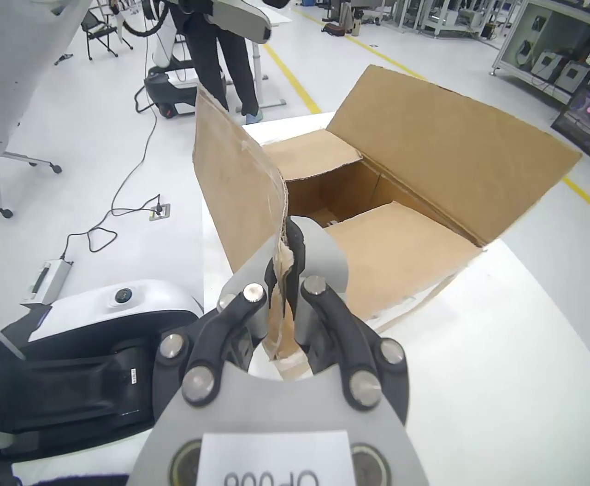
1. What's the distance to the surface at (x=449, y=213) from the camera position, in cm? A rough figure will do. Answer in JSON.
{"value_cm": 24}
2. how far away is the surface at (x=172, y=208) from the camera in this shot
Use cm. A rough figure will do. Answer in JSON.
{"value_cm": 134}
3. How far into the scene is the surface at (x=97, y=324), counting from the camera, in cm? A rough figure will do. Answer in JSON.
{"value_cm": 61}
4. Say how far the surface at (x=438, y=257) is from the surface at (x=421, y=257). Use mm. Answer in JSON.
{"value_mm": 18}
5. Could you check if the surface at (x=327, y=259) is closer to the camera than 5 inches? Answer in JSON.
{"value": true}
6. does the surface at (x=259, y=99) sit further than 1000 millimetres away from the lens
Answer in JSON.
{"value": true}
